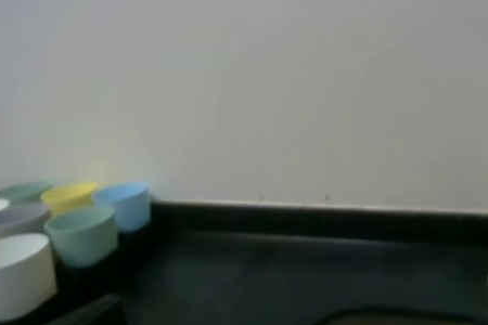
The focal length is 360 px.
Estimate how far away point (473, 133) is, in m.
0.43
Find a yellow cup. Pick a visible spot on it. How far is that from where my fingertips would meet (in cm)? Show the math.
Where the fingertips would meet: pixel (298, 324), depth ~ 9.7 cm
Yellow cup: pixel (68, 196), depth ~ 54.3 cm
Ahead = object depth - fingertip depth = 54.3 - 9.7 = 44.6 cm
Right of the fingertips ~ -35.2 cm
Down from the fingertips ~ -3.7 cm
Straight-line distance = sqrt(ahead**2 + right**2 + down**2) = sqrt(44.6**2 + (-35.2)**2 + (-3.7)**2) = 56.9 cm
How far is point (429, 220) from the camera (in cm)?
47.4
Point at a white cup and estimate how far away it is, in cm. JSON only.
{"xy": [3, 271], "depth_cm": 33.6}
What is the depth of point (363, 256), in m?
0.47
